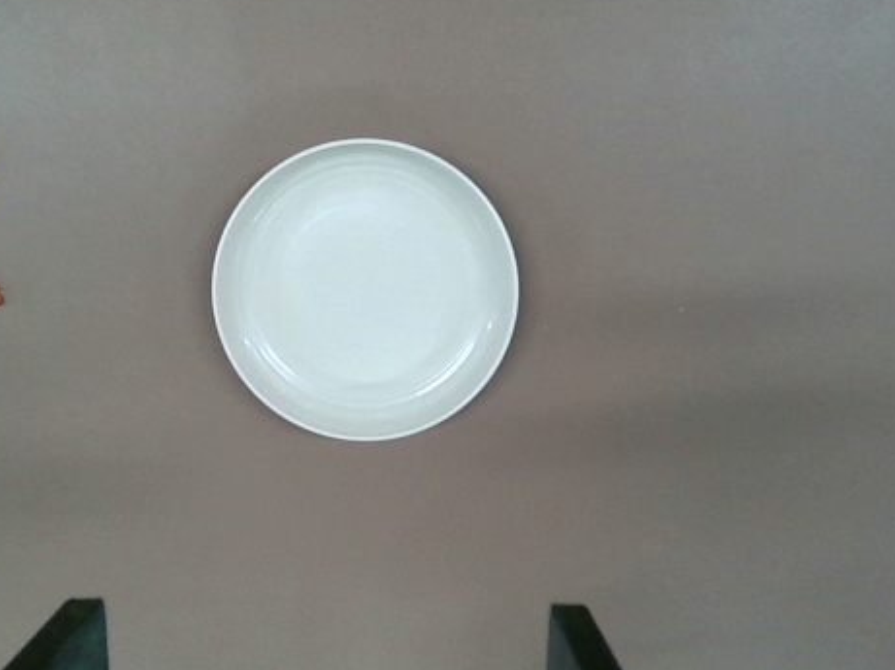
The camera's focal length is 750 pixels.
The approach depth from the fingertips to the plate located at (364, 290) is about 0.351 m.
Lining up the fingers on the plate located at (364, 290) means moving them 0.001 m to the right and 0.057 m up.
